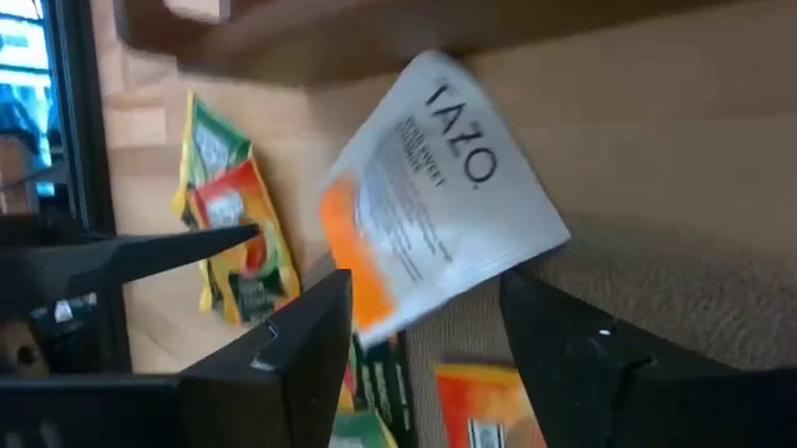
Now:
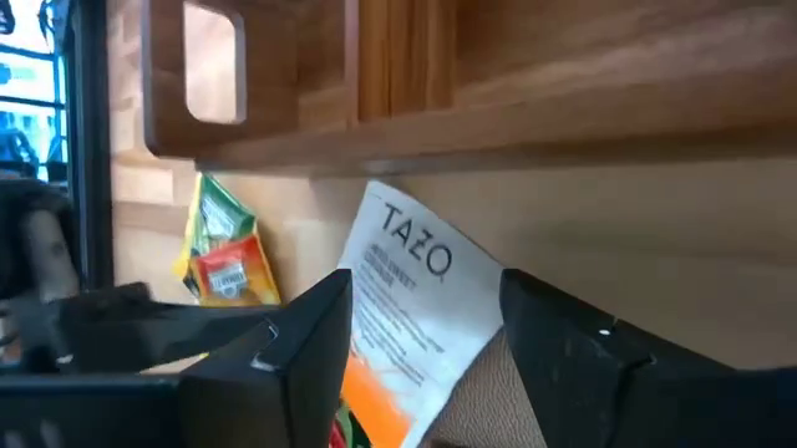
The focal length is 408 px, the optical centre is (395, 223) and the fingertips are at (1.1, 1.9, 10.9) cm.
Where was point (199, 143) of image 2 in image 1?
[180, 39]
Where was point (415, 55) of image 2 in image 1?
out of view
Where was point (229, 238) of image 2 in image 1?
[224, 166]
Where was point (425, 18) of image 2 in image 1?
out of view
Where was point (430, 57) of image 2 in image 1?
out of view
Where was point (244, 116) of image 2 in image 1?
[228, 11]
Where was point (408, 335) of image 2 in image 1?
[420, 233]
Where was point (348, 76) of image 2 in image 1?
out of view
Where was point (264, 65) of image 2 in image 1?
out of view
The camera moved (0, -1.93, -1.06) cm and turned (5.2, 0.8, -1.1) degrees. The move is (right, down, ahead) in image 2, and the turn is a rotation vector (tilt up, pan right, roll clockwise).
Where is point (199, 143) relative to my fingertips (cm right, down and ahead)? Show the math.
Same point in image 1: (180, 39)
Lens distortion: small
Without the rotation = (180, 39) rotated by (-5.2, -0.8, 1.1) degrees = (184, 77)
Disparity in y = 77 − 143 = -66 px
Pixels from centre = 77 − 223 = -146 px
Depth = (focal length × move down − pixels from centre × move ahead) / disparity = (408 × (-1.93) − (-146) × (-1.06)) / (-66) = (-787.44 − 154.76) / (-66) = -942.2 / (-66) = 14.3 cm
Right of the camera = (x − centre x) × depth / focal length = (199 − 395) × 14.3 / 408 = -6.9 cm
Down from the camera = (y − centre y) × depth / focal length = (143 − 223) × 14.3 / 408 = -2.8 cm
Offset = (right, down, depth) − fingertips = (-6.9, -2.8, 14.3) − (1.1, 1.9, 10.9) = (-8.0, -4.7, 3.4) cm
Would closing now pinch that exact spot? no
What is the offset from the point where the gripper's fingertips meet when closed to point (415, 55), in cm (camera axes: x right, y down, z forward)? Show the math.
Same point in image 1: out of view, so can't triangulate
Depth ≈ 10.8 cm
Right of the camera = (x − centre x) × depth / focal length = (415 − 395) × 10.8 / 408 = 0.5 cm
Down from the camera = (y − centre y) × depth / focal length = (55 − 223) × 10.8 / 408 = -4.4 cm
Offset = (right, down, depth) − fingertips = (0.5, -4.4, 10.8) − (1.1, 1.9, 10.9) = (-0.6, -6.3, -0.1) cm
Would closing now pinch that exact spot? no
